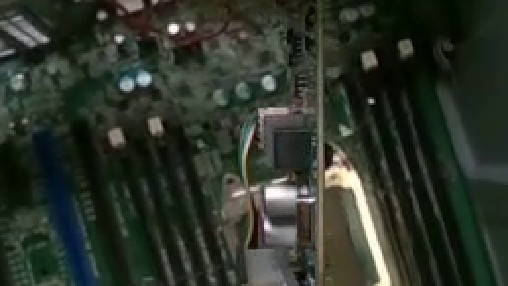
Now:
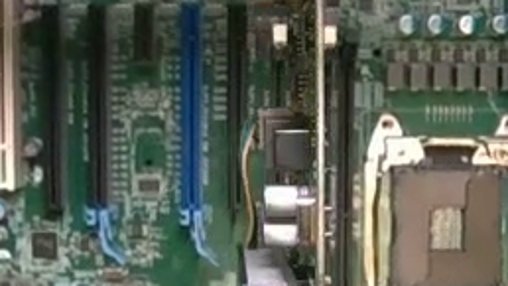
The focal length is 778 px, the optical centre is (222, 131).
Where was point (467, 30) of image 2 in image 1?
[271, 87]
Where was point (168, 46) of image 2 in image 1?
[33, 172]
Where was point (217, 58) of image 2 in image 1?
[76, 169]
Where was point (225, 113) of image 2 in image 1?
[94, 213]
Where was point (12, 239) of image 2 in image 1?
out of view
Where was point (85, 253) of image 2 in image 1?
out of view
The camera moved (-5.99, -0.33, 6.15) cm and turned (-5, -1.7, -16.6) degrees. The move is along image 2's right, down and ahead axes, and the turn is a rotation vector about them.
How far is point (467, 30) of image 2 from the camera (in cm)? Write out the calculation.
Match in image 1: (271, 87)
Lens distortion: small
Without the rotation = (271, 87) rotated by (5, 1.7, 16.6) degrees = (315, 39)
Shift in x = 315 - 467 = -152 px
Pixels from centre = 315 - 222 = 93 px
Depth = (focal length * move right - pixels from centre * move ahead) / shift = (778 * (-5.99) - 93 * 6.15) / (-152) = (-4660.22 - 571.95) / (-152) = -5232.17 / (-152) = 34.4 cm
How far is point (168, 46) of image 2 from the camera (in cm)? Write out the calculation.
Match in image 1: (33, 172)
Lens distortion: small
Without the rotation = (33, 172) rotated by (5, 1.7, 16.6) degrees = (63, 53)
Shift in x = 63 - 168 = -105 px
Pixels from centre = 63 - 222 = -159 px
Depth = (focal length * move right - pixels from centre * move ahead) / shift = (778 * (-5.99) - (-159) * 6.15) / (-105) = (-4660.22 - (-977.85)) / (-105) = -3682.37 / (-105) = 35.1 cm
